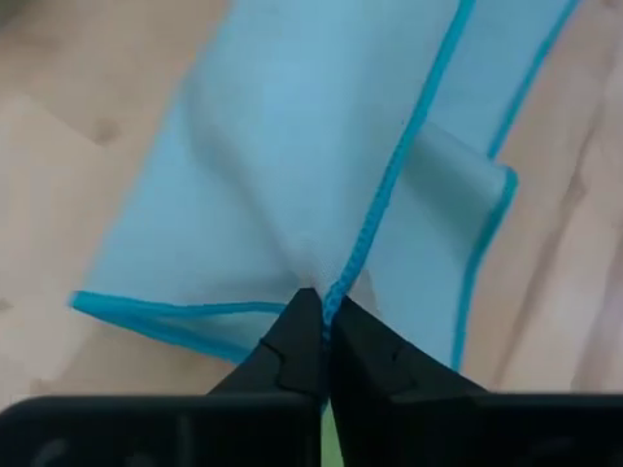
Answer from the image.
Estimate how far from the lens the surface at (419, 301) is. I need it in mm.
~227 mm.

Is it the case that the surface at (400, 183) lies farther from the camera than the surface at (234, 317)? Write 1 for yes and 0 for no.
1

Estimate the distance between the camera and the surface at (449, 301). I need it in mm.
~233 mm.

Would you say the surface at (540, 158) is behind the surface at (136, 309), depth-wise, from the camera's view? Write 1 for yes and 0 for no.
1

Does the surface at (604, 60) sit beyond the 800 mm mark from the camera? Write 1 for yes and 0 for no.
0

Between the surface at (604, 60) and the surface at (234, 317), what's the distance, in mm?
~321 mm.

